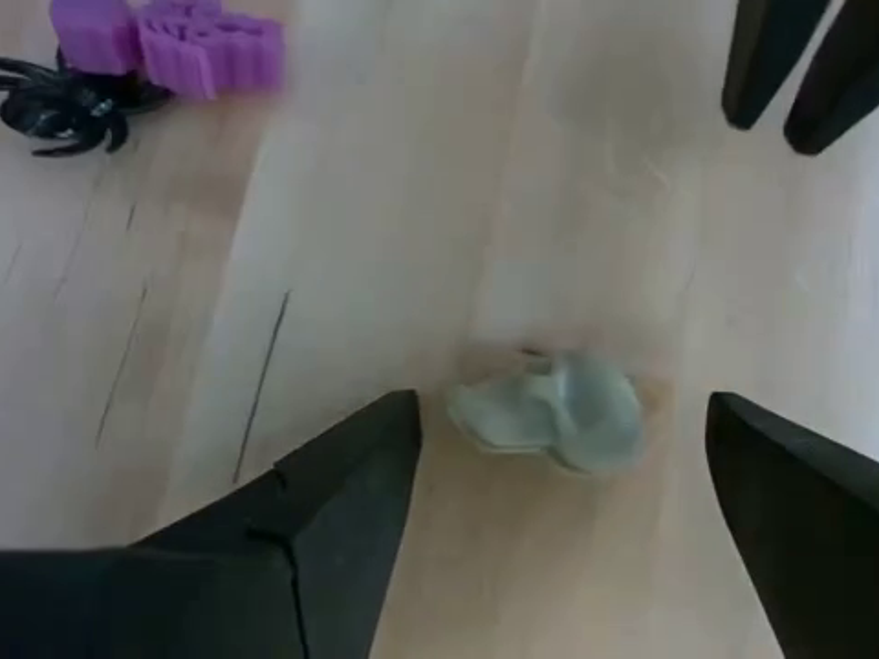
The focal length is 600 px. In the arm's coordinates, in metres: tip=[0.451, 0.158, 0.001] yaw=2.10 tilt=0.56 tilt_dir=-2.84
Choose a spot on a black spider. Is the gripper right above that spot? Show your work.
Black spider: pixel (65, 103)
Going straight down, the gripper lands at: (572, 426)
Error right in the picture ~ -0.089 m
Error up in the picture ~ 0.053 m
Picture right, in the arm's axes = (cos(yaw), sin(yaw)) = (cos(2.10), sin(2.10)) = (-0.505, 0.863)
Picture up, in the arm's axes = (-sin(yaw), cos(yaw)) = (-0.863, -0.505)
Move = error right * picture right + error up * picture up = -0.089 * (-0.505, 0.863) + 0.053 * (-0.863, -0.505) = (-0.001, -0.104) m
Goal = tip + move = (0.451, 0.158) + (-0.001, -0.104) = (0.450, 0.054) m
Distance to move = sqrt((-0.001)**2 + (-0.104)**2) = 0.104 m
Lined up (within 0.02 m)? 0.104 >= 0.02, so no
